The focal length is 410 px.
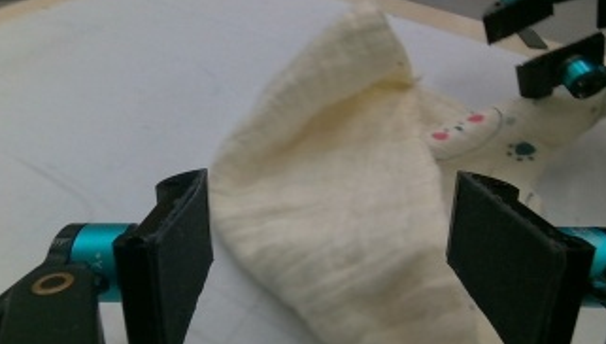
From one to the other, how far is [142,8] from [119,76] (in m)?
0.122

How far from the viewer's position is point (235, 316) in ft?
0.548

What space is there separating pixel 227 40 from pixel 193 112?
0.108 metres

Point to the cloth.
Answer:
(335, 201)

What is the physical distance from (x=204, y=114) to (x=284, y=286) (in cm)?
14.2

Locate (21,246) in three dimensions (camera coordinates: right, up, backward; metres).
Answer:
(-0.127, -0.034, -0.179)

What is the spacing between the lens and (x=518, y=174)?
0.798ft

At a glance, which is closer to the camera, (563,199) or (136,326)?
(136,326)

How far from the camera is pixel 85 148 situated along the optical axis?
230mm

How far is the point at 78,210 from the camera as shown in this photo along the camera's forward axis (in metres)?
0.197

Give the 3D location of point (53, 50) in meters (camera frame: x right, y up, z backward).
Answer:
(-0.190, 0.093, -0.305)

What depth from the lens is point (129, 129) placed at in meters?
0.246

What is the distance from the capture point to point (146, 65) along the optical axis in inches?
11.93

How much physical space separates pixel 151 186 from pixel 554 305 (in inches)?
7.52

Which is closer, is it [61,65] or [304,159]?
[304,159]

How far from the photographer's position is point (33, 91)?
26.4 centimetres

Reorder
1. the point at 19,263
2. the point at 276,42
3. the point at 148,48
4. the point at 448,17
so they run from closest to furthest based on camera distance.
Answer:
1. the point at 19,263
2. the point at 148,48
3. the point at 276,42
4. the point at 448,17

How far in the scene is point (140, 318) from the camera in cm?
6.9
